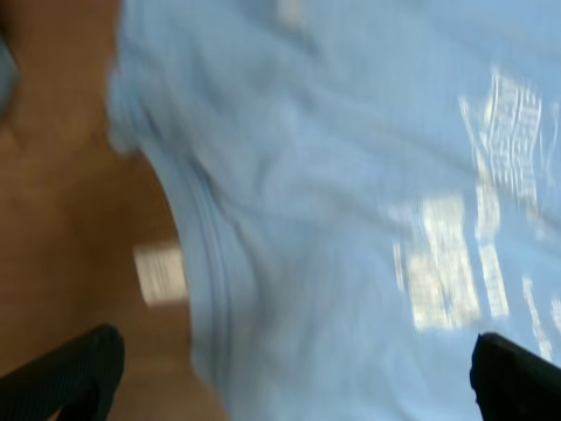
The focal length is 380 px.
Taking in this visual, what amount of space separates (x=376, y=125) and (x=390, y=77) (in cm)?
2.9

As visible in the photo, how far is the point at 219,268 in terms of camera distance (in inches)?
8.30

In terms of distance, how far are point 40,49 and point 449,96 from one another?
221mm

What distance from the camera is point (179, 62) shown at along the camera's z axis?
20.0cm

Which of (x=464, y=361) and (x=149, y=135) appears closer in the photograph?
(x=149, y=135)

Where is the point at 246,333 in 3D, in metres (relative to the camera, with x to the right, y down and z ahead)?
(-0.019, 0.070, 0.216)

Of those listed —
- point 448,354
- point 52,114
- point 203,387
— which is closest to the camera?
point 52,114

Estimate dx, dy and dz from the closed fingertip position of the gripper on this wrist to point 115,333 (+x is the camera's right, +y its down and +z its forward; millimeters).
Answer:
(-45, -3, 1)

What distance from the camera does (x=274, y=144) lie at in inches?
8.26

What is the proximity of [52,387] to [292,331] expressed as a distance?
16.1 centimetres

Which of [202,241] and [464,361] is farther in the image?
[464,361]

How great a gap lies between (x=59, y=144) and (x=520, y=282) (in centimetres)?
28.4

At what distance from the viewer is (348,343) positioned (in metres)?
0.23

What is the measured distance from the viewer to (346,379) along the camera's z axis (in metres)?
0.23

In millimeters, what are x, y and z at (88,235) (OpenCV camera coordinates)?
(-99, 13, 200)

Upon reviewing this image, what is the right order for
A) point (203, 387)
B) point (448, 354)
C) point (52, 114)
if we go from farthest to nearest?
point (448, 354)
point (203, 387)
point (52, 114)

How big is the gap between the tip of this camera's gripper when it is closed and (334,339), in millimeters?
139

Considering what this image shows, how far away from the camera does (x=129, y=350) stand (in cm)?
20.7

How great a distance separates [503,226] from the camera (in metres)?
0.23

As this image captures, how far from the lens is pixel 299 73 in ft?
0.69

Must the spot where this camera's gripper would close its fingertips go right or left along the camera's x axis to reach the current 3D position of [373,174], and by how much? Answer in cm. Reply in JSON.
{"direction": "right", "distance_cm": 5.0}

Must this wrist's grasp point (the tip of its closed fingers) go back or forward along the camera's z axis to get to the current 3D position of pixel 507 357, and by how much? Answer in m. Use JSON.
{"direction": "back", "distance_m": 0.017}

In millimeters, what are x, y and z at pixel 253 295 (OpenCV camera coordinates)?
(-15, 48, 215)

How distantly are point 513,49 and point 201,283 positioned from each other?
0.23 metres

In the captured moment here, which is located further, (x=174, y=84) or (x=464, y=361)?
(x=464, y=361)

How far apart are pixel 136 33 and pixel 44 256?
0.12 metres

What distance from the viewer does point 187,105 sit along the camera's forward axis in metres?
0.20
